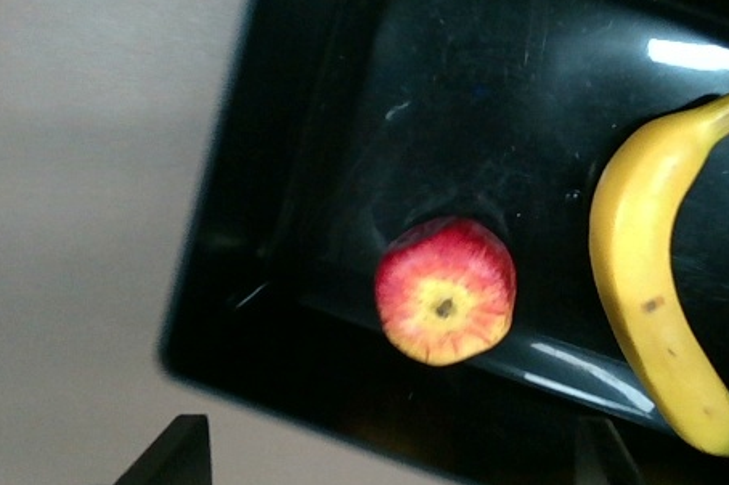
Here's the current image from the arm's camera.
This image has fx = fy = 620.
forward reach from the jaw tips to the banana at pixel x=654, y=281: 5.5 in
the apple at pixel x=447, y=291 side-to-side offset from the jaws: 0.7 in to the right
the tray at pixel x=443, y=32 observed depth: 12.8 in
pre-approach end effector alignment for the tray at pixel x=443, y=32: 0.6 in to the right; 5.6 in up
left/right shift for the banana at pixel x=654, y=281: 4.6 in to the right
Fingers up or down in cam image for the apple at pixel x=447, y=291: Up
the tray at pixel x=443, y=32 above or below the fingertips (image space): Above
